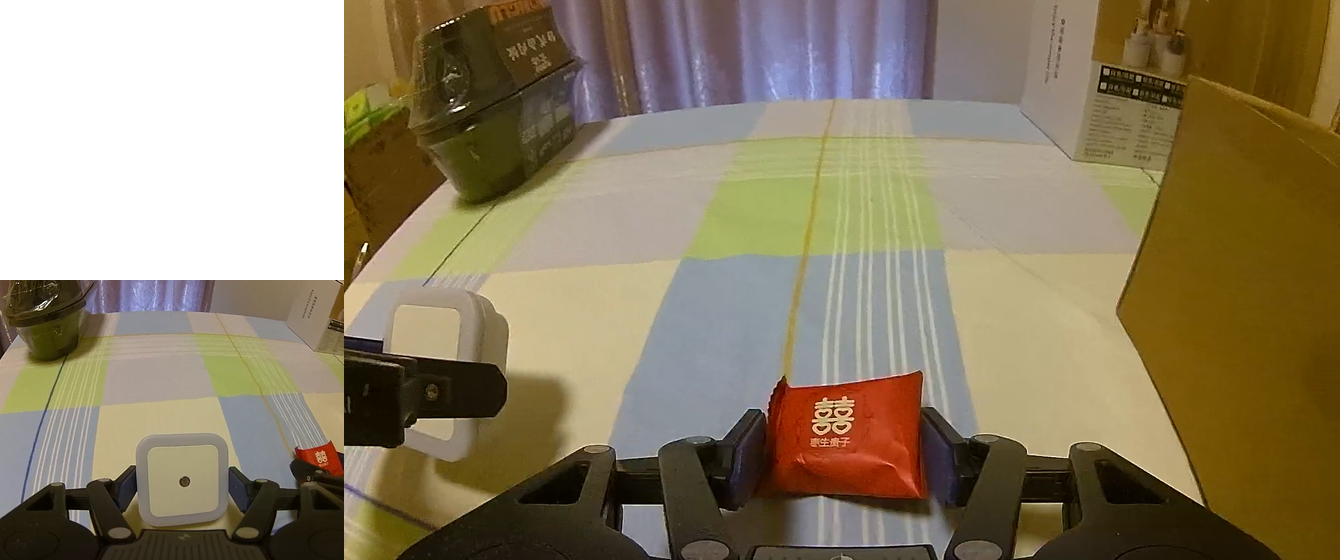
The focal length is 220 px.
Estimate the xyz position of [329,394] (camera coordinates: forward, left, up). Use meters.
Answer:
(0.307, -0.274, 0.045)

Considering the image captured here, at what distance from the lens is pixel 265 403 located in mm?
275

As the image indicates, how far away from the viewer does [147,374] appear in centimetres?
29.2

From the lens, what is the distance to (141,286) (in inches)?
43.53

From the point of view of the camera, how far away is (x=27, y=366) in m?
0.29

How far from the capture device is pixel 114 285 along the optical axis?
41.95 inches

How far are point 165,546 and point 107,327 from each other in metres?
0.40

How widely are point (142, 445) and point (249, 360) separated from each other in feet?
0.91

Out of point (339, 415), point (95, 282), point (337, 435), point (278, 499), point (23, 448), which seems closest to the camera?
point (278, 499)

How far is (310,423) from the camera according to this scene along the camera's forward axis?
257mm

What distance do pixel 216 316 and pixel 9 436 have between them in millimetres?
463

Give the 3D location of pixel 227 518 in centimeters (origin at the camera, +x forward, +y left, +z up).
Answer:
(17.0, -4.6, -8.5)

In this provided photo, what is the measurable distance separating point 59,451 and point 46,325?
0.17 metres

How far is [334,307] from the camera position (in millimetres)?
316

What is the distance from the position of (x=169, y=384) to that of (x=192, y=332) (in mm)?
160

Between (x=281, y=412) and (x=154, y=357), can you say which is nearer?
(x=281, y=412)

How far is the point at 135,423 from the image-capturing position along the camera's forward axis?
0.776 feet

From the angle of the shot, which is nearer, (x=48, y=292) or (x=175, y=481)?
(x=175, y=481)

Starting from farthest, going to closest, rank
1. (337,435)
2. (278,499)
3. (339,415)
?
(339,415), (337,435), (278,499)

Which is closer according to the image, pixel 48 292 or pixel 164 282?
pixel 48 292

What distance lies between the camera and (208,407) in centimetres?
26.0

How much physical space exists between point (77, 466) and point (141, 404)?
0.10m

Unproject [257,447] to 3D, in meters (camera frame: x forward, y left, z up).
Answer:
(0.227, -0.094, -0.030)
